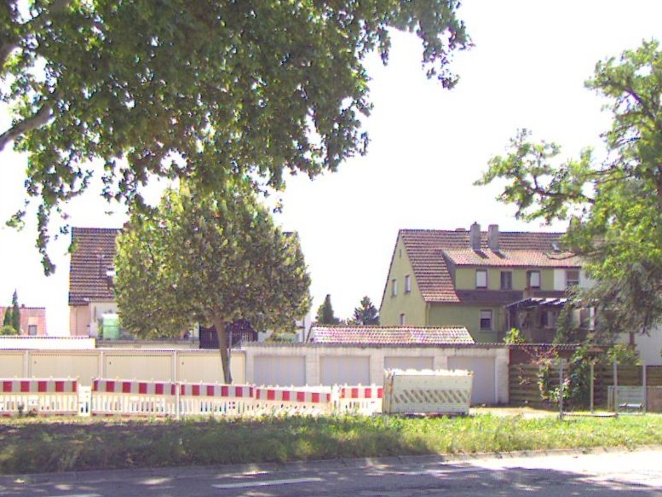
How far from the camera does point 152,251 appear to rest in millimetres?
27315

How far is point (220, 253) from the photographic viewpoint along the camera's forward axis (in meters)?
24.9

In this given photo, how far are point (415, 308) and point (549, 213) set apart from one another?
69.2ft

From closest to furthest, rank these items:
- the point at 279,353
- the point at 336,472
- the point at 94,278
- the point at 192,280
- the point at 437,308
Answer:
1. the point at 336,472
2. the point at 192,280
3. the point at 279,353
4. the point at 94,278
5. the point at 437,308

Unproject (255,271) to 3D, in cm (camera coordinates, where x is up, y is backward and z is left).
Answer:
(-70, -2679, 244)

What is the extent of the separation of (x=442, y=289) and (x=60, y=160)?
44599 mm

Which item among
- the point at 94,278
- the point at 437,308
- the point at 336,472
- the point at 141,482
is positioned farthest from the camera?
the point at 437,308

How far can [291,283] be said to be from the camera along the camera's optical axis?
27175 millimetres

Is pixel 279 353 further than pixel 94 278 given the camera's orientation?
No

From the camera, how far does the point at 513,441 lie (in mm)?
14408

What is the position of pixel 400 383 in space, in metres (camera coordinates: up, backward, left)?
(-3.14, -20.58, -1.67)

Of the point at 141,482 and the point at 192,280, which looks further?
the point at 192,280

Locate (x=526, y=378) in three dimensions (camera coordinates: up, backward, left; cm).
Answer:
(-549, -3749, -832)

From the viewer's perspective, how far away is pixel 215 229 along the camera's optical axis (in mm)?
25410

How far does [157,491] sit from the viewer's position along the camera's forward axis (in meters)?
8.55

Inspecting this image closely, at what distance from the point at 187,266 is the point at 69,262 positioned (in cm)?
3281

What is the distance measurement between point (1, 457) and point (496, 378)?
31.9 m

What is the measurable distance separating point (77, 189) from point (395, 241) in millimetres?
46407

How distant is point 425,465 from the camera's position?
454 inches

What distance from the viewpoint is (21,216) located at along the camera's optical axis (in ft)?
58.3

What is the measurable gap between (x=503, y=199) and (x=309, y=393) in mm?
19636

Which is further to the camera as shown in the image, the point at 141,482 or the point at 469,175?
the point at 469,175

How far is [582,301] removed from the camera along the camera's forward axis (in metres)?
51.7
